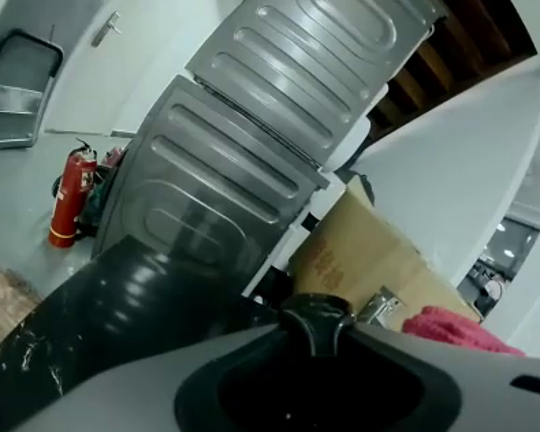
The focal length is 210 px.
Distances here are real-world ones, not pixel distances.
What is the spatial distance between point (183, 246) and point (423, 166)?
5.141ft

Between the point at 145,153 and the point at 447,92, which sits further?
the point at 447,92

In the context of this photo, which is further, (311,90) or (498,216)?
(498,216)

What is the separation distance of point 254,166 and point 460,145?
4.574ft

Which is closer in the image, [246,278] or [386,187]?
[246,278]

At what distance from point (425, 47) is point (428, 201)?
44.67 inches

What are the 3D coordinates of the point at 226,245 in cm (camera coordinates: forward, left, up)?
(62.4, 13.2, -8.7)

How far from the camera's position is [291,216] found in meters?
0.62

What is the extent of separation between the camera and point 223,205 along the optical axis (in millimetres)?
588

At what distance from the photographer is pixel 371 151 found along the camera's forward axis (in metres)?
2.09

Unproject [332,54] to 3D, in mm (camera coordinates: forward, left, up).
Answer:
(480, -156, 460)

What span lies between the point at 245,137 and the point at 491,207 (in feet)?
3.71

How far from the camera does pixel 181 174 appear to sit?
55.6cm

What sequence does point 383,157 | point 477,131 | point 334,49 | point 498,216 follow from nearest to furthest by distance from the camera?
1. point 334,49
2. point 498,216
3. point 477,131
4. point 383,157

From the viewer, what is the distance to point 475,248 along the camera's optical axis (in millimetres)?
661

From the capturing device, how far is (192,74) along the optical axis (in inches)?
19.13

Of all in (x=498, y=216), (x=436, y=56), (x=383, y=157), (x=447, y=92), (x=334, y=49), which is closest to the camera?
(x=334, y=49)

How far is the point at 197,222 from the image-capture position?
1.956 ft

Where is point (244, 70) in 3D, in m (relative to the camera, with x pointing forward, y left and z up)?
(0.486, 0.080, 0.377)

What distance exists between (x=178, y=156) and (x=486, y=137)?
160.2 centimetres

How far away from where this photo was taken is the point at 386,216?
134.3cm

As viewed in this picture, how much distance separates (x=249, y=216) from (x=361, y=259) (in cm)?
34.1

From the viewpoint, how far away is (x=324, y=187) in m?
0.60
